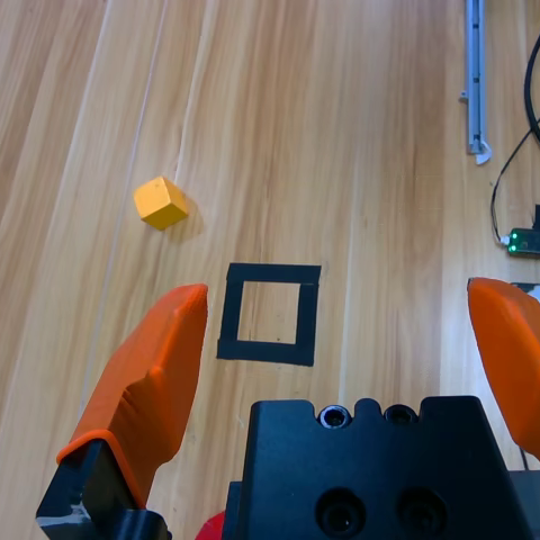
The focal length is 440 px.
**Question:** Wider than 8.7 centimetres? I mean the yellow cube.
**Answer:** No.

**Question:** Camera distance of the yellow cube? Use centimeters.
**Answer:** 47.7 centimetres.

